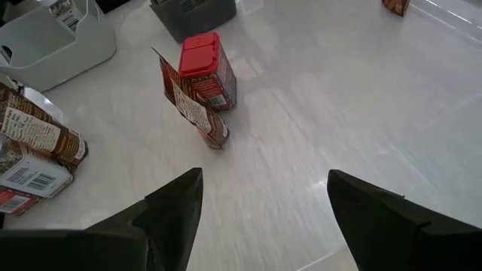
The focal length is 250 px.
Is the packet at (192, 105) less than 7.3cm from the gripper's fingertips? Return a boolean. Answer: false
